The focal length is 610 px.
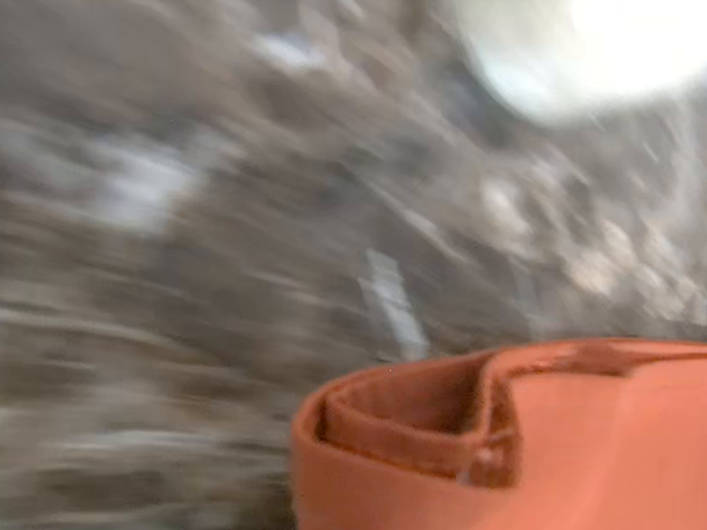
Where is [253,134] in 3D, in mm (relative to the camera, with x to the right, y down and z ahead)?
(-20, -23, 121)

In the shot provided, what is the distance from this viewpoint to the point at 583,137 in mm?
168

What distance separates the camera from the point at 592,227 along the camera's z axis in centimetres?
17.1

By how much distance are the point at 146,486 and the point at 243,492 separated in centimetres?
1.9

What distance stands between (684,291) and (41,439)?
183 millimetres

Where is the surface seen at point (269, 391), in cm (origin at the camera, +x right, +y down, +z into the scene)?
(-1.7, 2.5, 12.3)

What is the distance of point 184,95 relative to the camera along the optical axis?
0.376ft

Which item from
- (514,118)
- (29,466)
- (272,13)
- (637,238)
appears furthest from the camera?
(637,238)

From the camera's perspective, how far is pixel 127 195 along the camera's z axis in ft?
0.36

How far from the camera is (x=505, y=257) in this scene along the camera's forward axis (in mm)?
155

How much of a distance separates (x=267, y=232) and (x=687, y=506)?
0.15 m

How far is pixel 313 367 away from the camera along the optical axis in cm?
12.8

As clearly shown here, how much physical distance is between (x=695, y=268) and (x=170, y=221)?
16.5 centimetres

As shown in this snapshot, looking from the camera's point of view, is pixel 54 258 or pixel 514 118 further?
pixel 514 118

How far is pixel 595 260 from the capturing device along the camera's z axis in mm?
172

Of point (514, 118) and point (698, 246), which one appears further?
point (698, 246)

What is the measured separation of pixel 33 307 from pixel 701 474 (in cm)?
18.8

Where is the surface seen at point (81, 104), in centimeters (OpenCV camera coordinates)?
(-4.7, -2.5, 10.6)

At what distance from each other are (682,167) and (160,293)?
161 millimetres

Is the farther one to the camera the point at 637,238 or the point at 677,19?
the point at 637,238

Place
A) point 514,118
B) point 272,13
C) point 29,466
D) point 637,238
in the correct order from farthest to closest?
point 637,238
point 514,118
point 272,13
point 29,466

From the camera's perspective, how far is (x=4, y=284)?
100mm

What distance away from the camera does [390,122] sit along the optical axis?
0.449 feet
